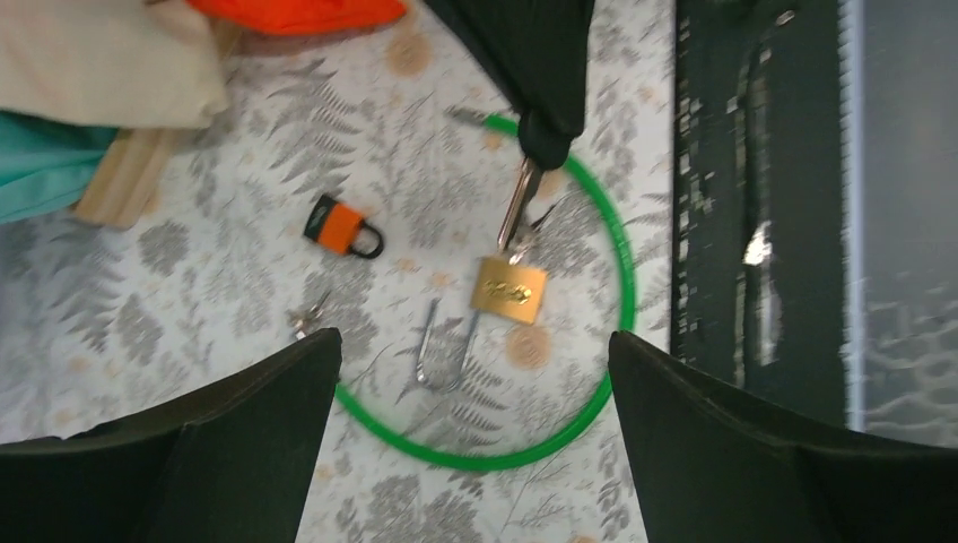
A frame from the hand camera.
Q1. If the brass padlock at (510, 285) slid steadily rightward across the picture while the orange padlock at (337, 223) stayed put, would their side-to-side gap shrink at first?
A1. no

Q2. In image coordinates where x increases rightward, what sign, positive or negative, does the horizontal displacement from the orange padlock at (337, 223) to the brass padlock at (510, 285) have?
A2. positive

